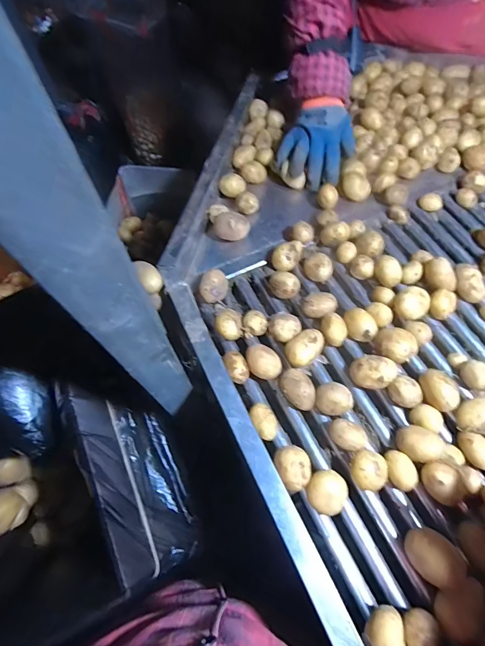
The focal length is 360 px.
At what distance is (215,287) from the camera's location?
532mm

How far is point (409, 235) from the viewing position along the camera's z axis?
613 mm

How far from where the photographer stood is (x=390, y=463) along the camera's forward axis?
1.373ft

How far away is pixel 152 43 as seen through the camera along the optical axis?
1453 mm

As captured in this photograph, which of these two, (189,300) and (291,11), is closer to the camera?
(189,300)

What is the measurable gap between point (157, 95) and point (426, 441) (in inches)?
68.76

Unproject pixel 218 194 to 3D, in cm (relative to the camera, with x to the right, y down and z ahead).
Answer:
(-4.1, -22.4, 63.5)

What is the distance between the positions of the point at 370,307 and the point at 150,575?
1.437 ft

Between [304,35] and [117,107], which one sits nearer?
[304,35]

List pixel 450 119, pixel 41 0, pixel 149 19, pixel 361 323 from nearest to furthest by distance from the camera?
pixel 361 323
pixel 450 119
pixel 149 19
pixel 41 0

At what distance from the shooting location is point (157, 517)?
47.4 centimetres

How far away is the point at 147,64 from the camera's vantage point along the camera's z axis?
1.508 metres

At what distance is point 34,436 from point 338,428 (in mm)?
373

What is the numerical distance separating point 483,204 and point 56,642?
842 mm

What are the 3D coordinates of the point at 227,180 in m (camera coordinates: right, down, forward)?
(-0.025, -0.245, 0.624)

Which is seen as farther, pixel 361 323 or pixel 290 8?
pixel 290 8

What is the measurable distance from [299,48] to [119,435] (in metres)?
0.695

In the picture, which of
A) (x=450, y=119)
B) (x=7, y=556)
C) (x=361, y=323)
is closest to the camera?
(x=361, y=323)

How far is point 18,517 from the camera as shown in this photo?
18.41 inches

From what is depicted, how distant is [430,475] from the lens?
40.0cm

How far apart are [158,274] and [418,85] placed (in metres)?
0.657

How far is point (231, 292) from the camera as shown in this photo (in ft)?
1.813

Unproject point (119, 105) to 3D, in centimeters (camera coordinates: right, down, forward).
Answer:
(-51.7, -91.9, 153.4)
